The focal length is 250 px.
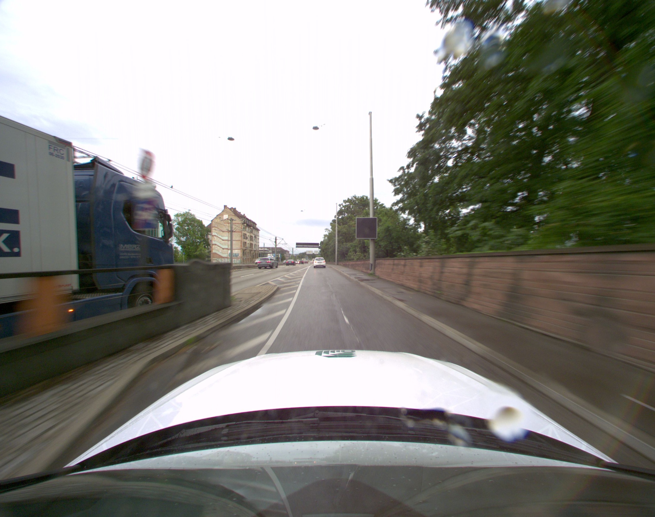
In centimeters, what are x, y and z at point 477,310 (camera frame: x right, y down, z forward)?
(360, 130, 607)

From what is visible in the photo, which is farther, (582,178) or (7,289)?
(582,178)

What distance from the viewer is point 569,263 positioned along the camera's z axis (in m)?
3.93

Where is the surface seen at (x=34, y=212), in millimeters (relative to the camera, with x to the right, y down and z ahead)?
(-6176, -904, 5084)

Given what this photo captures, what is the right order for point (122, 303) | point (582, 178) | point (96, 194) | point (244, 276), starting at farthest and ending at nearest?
point (244, 276) → point (122, 303) → point (96, 194) → point (582, 178)

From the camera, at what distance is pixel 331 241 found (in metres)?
59.6

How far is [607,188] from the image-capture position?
4473 mm

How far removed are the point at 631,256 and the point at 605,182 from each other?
2.93m

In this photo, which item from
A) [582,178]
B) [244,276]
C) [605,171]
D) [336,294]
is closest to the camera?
[605,171]

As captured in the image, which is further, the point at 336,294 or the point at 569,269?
the point at 336,294

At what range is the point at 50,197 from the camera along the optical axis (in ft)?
14.7

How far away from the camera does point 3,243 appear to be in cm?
378

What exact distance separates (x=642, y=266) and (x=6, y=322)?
897 cm

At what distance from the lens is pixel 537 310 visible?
4423 millimetres

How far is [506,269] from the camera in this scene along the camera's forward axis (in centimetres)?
526

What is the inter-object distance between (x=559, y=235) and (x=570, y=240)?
349 mm

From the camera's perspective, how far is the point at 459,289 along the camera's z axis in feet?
22.7

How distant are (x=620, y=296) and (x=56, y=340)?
23.3 ft

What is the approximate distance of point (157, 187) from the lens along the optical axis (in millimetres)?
4752

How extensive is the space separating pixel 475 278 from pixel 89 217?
8.89 metres

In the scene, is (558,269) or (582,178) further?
(582,178)

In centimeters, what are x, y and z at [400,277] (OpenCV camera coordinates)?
(334, 97, 1203)

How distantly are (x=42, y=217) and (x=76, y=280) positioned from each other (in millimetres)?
1353
